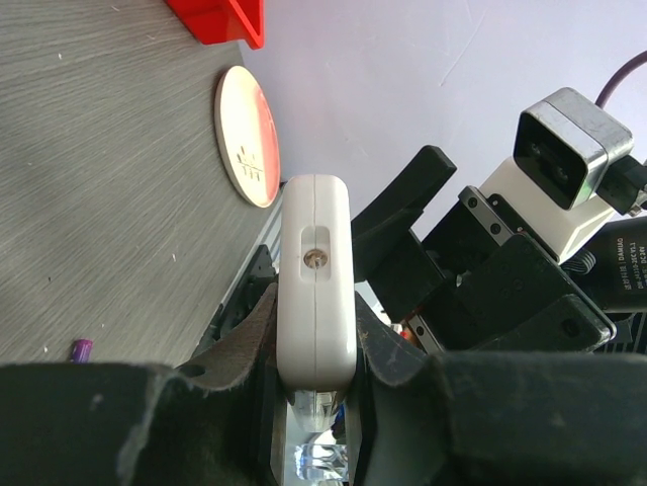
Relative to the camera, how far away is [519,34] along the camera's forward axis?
1.941 feet

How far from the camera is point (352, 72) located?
660 millimetres

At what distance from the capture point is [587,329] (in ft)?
0.52

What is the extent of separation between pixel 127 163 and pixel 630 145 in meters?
0.35

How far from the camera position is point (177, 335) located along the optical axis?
394 mm

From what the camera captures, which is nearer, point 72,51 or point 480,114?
point 72,51

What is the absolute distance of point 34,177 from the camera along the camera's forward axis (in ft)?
0.86

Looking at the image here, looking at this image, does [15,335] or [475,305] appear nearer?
[475,305]

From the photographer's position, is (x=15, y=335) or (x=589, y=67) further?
(x=589, y=67)

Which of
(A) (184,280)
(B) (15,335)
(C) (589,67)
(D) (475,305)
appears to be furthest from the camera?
(C) (589,67)

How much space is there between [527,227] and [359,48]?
53.6cm

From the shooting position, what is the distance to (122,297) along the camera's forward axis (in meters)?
0.33

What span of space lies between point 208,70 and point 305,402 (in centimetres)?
51.2

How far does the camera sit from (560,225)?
7.49 inches

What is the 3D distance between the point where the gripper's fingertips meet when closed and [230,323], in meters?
0.37

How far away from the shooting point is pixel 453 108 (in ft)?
2.19

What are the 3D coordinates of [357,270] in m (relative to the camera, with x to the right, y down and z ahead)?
(0.021, 0.016, 0.249)

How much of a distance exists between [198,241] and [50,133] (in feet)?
0.64

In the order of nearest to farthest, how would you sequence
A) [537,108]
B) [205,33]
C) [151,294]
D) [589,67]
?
[537,108] → [151,294] → [205,33] → [589,67]

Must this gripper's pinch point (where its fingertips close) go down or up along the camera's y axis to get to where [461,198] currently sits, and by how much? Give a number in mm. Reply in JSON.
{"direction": "up", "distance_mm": 44}

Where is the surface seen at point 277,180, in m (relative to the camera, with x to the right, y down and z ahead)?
(-0.081, -0.111, 0.686)

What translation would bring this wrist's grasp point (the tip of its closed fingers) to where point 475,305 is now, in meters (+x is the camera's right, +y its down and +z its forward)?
(0.082, 0.013, 0.057)

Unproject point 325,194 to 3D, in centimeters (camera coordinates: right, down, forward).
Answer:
(0.0, -1.2, 9.8)

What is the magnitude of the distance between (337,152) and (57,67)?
507 mm

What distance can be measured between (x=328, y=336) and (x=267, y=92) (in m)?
0.69

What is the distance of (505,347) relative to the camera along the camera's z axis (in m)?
0.18

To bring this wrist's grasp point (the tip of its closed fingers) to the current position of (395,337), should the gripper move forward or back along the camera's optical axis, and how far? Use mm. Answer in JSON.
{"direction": "back", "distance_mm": 51}
